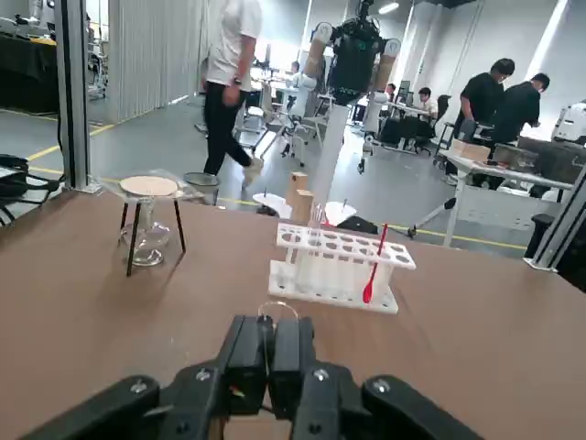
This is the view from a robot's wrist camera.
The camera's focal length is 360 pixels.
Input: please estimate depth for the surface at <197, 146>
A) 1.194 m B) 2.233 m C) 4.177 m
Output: C)
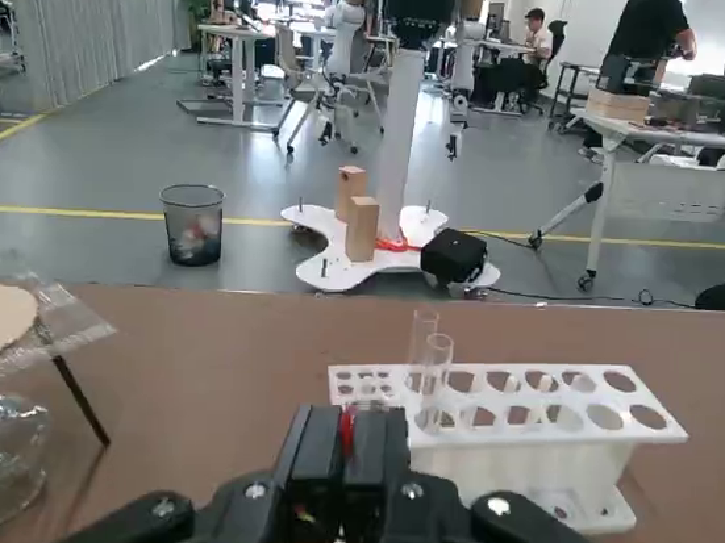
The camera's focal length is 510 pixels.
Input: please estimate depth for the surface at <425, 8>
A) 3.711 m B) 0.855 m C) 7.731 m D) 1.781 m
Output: D)
